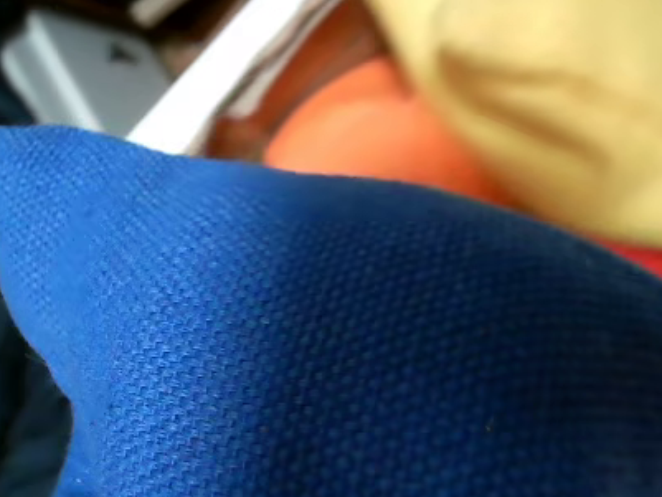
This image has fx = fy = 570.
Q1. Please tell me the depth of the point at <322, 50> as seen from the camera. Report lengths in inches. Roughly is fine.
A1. 7 inches.

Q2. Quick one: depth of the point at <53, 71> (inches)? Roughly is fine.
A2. It's 25 inches away.

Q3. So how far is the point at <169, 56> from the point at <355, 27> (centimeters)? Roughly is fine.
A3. They're about 71 centimeters apart.

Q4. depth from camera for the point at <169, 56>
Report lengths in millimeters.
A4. Roughly 817 millimeters.

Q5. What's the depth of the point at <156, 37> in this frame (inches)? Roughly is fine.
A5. Maybe 32 inches.

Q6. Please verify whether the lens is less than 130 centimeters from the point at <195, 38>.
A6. Yes

